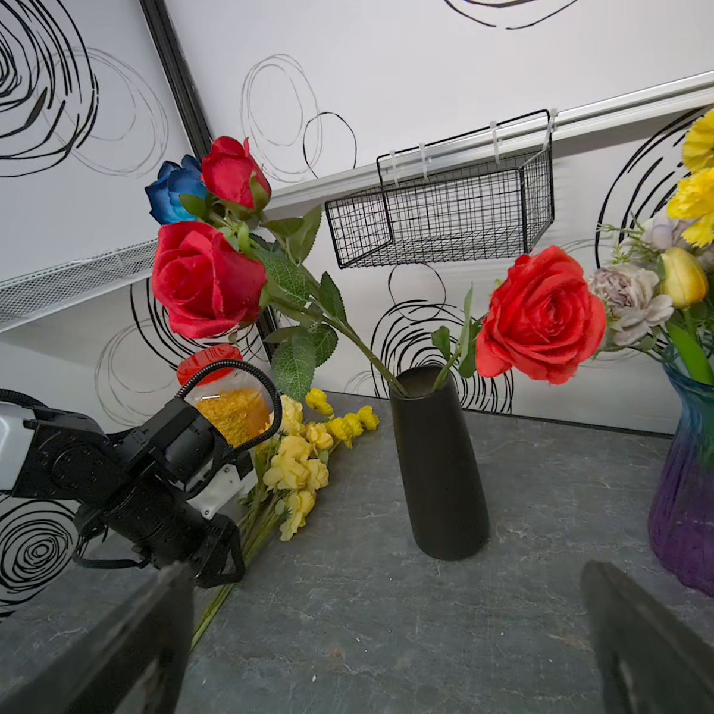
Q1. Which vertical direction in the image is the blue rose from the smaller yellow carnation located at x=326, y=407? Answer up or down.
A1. up

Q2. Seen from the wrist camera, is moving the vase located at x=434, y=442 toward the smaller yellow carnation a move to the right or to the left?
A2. left

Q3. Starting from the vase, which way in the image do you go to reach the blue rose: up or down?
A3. up

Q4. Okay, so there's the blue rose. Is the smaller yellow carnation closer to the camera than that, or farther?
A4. farther

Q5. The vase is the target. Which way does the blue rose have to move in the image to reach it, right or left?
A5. right

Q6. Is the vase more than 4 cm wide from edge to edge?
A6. yes

